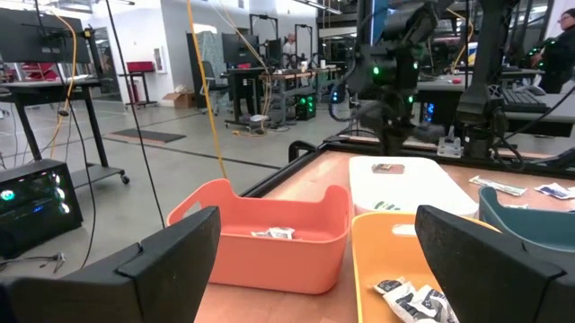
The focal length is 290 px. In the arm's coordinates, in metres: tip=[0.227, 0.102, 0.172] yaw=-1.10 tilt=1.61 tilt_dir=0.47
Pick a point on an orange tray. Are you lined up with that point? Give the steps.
Orange tray: at (284, 265)
Where the gripper would land if lowered straight down: below the image
Gap right in the image ≈ -0.021 m
Gap up in the image ≈ 0.142 m
Image right, in the arm's axes = (cos(yaw), sin(yaw)) = (cos(-1.10), sin(-1.10)) = (0.454, -0.891)
Image up, in the arm's axes = (-sin(yaw), cos(yaw)) = (0.891, 0.454)
Move = gap right · image right + gap up · image up = -0.021 · (0.454, -0.891) + 0.142 · (0.891, 0.454) = (0.117, 0.083) m
New position = tip + move = (0.227, 0.102) + (0.117, 0.083) = (0.344, 0.185) m
Length of the move = √(0.117² + 0.083²) = 0.143 m
Lined up (within 0.02 m)? 0.143 ≥ 0.02, so no
